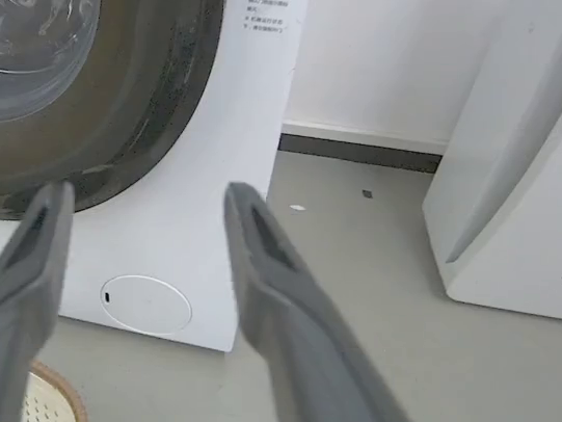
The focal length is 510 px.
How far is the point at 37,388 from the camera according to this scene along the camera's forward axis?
46.6 centimetres

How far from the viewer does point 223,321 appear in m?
0.623

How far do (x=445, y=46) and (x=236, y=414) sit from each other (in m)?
0.671

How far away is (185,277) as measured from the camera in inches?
22.67

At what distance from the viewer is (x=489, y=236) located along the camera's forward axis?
29.44 inches

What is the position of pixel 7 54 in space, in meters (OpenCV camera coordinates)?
(-0.261, -0.152, 0.442)

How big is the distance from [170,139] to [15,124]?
0.517 ft

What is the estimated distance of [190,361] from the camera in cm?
67.6

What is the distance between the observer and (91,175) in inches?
17.02

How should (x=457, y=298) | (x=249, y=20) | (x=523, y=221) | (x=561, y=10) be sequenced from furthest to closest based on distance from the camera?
(x=457, y=298) > (x=523, y=221) > (x=561, y=10) > (x=249, y=20)

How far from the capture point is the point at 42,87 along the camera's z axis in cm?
43.9

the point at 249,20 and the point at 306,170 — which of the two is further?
the point at 306,170

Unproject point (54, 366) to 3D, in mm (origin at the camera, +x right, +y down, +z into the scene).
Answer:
(-284, 202, 619)

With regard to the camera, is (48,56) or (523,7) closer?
(48,56)

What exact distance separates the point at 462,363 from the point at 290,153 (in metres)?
0.486

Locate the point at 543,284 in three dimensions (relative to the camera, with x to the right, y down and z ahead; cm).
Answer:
(33.7, 9.4, 79.2)

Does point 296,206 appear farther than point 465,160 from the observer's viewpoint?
Yes

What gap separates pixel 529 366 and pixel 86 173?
2.118 feet

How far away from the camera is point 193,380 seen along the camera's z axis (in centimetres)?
65.7

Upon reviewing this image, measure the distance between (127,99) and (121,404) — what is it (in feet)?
1.312

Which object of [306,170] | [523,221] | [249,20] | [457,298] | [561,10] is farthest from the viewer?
[306,170]

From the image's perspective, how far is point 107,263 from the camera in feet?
1.864

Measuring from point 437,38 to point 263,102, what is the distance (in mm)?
585
